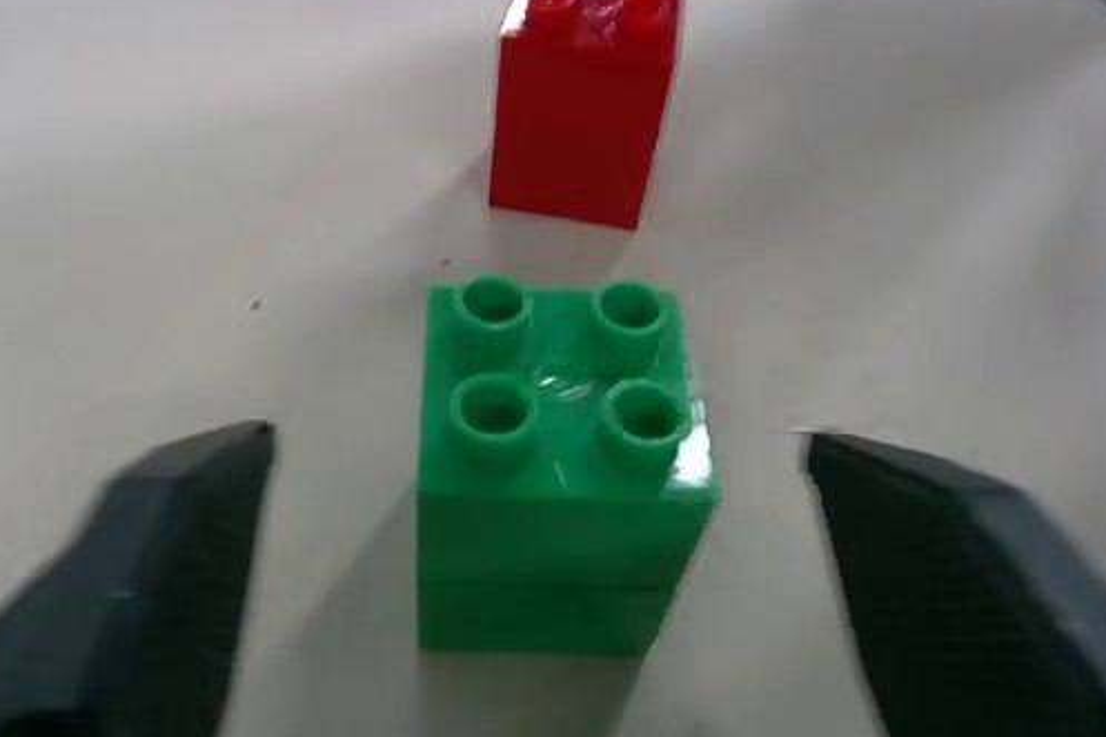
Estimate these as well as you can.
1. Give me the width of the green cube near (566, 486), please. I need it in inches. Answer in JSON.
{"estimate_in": 1.2}
